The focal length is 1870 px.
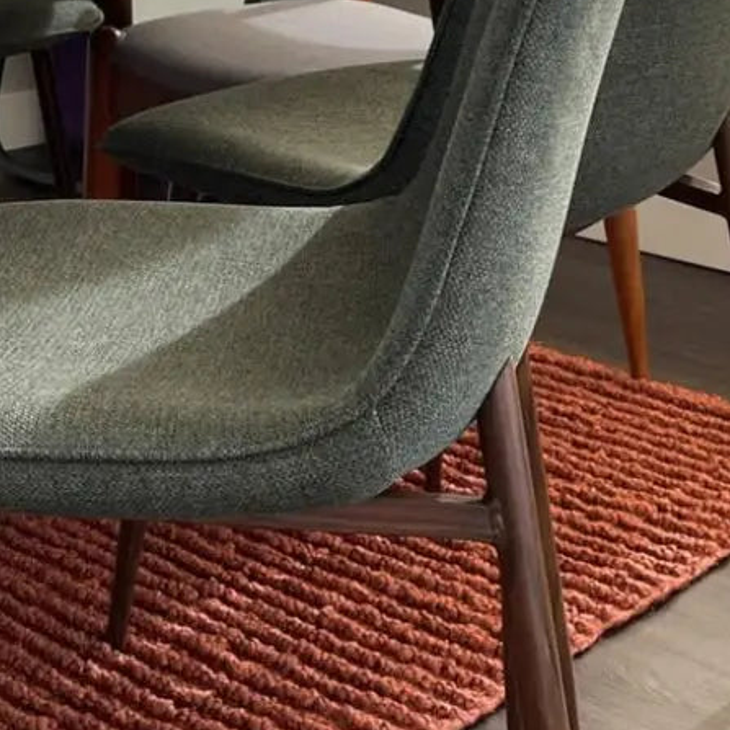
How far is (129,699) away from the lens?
64.9 inches

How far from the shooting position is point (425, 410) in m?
0.90

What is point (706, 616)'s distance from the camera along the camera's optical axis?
183cm

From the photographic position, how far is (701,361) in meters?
2.47

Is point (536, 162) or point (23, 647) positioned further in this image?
point (23, 647)

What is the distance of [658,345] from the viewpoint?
2532 mm

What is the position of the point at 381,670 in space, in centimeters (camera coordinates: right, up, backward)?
(2, -27, -170)

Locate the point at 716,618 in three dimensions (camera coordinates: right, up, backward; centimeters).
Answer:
(34, -24, -183)

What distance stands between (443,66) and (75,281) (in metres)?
0.33

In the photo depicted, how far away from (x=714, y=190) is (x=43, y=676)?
28.6 inches

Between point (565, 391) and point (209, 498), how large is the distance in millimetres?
1437

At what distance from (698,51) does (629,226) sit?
0.90m

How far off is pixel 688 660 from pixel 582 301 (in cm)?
100

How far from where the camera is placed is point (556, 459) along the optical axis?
2126mm

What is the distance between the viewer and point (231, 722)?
5.30 feet

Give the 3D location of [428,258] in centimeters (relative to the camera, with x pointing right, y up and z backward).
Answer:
(3, 5, -86)

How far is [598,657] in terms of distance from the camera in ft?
5.74

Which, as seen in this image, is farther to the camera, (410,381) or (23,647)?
(23,647)

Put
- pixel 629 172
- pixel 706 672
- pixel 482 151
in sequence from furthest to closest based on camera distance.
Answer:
pixel 706 672
pixel 629 172
pixel 482 151

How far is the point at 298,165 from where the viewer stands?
151cm

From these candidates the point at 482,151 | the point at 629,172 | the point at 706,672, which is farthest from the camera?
the point at 706,672

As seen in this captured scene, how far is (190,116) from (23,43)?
671 millimetres
